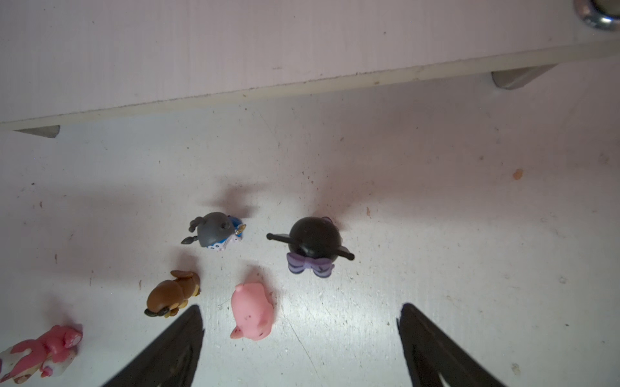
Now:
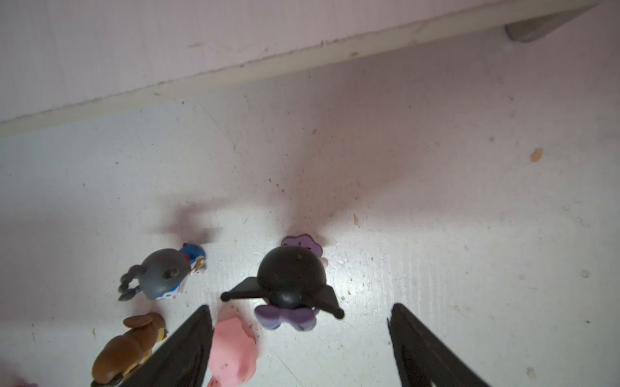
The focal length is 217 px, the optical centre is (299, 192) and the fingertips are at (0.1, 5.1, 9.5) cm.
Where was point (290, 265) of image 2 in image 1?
[316, 227]
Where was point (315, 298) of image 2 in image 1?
[334, 249]
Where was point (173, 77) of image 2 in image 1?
[260, 86]
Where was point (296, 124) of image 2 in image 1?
[328, 132]
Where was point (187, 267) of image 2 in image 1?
[233, 229]
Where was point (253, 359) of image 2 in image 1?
[270, 320]
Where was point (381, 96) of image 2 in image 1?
[395, 118]
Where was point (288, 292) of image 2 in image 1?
[314, 245]
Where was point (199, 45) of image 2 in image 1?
[280, 68]
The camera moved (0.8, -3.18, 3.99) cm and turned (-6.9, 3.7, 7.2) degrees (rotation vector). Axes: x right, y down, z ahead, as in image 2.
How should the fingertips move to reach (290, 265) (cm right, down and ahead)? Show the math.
Same point in image 1: (316, 227)
Lens distortion: small
Without the rotation = (316, 227) rotated by (6.9, -3.7, -7.2) degrees = (304, 199)
Parallax in y = 199 - 265 = -66 px
Pixels from centre = 199 - 192 = 7 px
Depth = (focal length · move down - pixels from centre · move ahead) / parallax = (217 · (-3.18) - 7 · 3.99) / (-66) = (-690.06 - 27.93) / (-66) = -717.99 / (-66) = 10.9 cm
Right of the camera ≈ -0.4 cm
Down from the camera ≈ 3.4 cm
From the fingertips = (right, down, depth) - fingertips = (-0.4, 3.4, 10.9) - (0.1, 5.1, 9.5) = (-0.5, -1.7, 1.4) cm
Between the fingers? no
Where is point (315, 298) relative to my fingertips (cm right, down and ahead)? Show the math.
Same point in image 1: (334, 249)
Lens distortion: small
Without the rotation = (334, 249) rotated by (6.9, -3.7, -7.2) degrees = (324, 218)
Parallax in y = 218 - 298 = -80 px
Pixels from centre = 218 - 192 = 26 px
Depth = (focal length · move down - pixels from centre · move ahead) / parallax = (217 · (-3.18) - 26 · 3.99) / (-80) = (-690.06 - 103.74) / (-80) = -793.8 / (-80) = 9.9 cm
Right of the camera ≈ 0.7 cm
Down from the camera ≈ 4.5 cm
From the fingertips = (right, down, depth) - fingertips = (0.7, 4.5, 9.9) - (0.1, 5.1, 9.5) = (0.6, -0.6, 0.4) cm
Between the fingers? maybe
